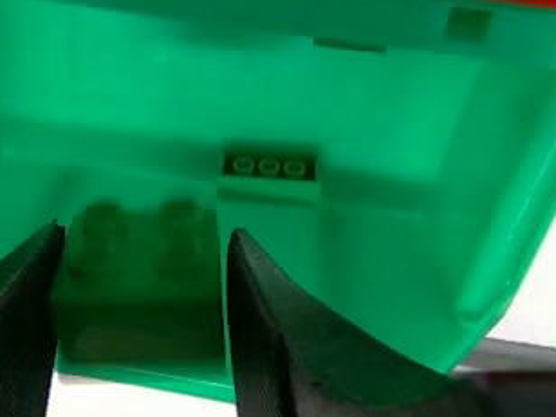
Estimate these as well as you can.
estimated depth of pixel (387, 242) (meters): 0.234
pixel (528, 159) vs pixel (305, 58) nearer camera: pixel (528, 159)
depth to pixel (2, 248) (meters): 0.205
pixel (273, 4) ↔ pixel (228, 71) distance (meters): 0.097
